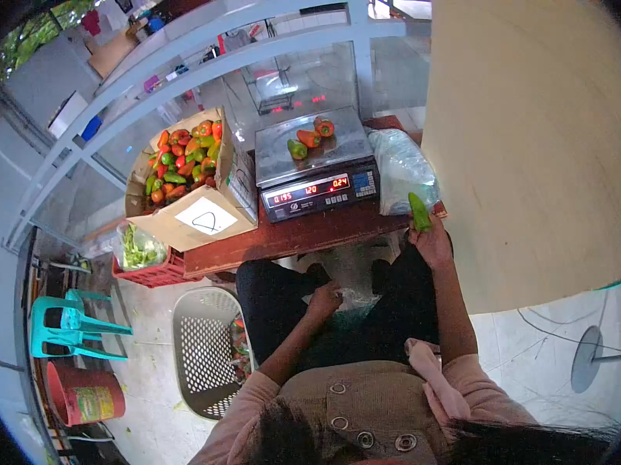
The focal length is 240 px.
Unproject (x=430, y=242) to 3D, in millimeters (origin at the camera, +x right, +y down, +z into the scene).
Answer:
(262, 22, 474)

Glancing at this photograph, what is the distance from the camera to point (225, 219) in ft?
2.070

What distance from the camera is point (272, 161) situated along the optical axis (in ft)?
2.249

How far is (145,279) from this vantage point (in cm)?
106.5

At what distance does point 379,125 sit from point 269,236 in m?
0.517

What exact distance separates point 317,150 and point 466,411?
2.263 feet

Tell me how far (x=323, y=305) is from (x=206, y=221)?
1.220 ft

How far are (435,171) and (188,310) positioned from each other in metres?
0.952

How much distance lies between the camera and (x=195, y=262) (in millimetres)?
734

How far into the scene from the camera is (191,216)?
55.2cm

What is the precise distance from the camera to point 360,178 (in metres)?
0.648

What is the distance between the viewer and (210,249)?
0.726 metres

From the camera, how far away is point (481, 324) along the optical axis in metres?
0.813

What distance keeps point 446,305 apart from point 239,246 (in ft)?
1.888

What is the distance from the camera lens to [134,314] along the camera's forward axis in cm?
119.9

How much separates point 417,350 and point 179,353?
742mm

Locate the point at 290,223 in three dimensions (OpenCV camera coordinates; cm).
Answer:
(-5.8, -2.7, 70.5)

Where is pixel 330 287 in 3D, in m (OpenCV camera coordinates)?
(0.049, 0.137, 0.578)
